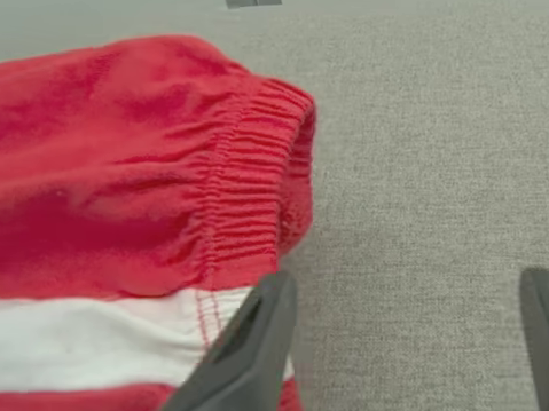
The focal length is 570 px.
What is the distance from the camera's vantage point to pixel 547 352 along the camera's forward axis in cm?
8.2

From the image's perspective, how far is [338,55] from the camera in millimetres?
322

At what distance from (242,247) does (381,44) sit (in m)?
0.228

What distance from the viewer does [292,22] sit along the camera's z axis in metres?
0.380

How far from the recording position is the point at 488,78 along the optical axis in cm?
27.6

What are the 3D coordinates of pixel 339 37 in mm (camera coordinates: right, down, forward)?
(40, -101, 346)

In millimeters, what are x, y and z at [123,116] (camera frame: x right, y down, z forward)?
(-40, -24, 166)

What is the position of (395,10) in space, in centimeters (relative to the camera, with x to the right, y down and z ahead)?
(8.1, -12.9, 37.3)

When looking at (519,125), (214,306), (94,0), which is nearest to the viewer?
(214,306)

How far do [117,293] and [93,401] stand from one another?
0.084ft

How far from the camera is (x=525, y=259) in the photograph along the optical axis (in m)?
0.181

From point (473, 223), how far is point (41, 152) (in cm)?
13.9

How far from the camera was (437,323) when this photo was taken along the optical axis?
0.171 metres

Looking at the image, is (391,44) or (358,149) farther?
(391,44)

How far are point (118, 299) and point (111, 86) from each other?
61mm

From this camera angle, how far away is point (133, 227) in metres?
0.146

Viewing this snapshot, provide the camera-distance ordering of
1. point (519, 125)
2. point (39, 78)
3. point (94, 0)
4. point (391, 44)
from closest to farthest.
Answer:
point (39, 78) < point (519, 125) < point (391, 44) < point (94, 0)

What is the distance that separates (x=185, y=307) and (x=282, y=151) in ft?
0.148

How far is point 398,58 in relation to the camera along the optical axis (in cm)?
30.9

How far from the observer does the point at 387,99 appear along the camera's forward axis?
274 millimetres

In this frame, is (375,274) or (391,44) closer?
(375,274)

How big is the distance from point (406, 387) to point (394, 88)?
167 mm

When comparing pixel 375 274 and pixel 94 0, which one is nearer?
pixel 375 274
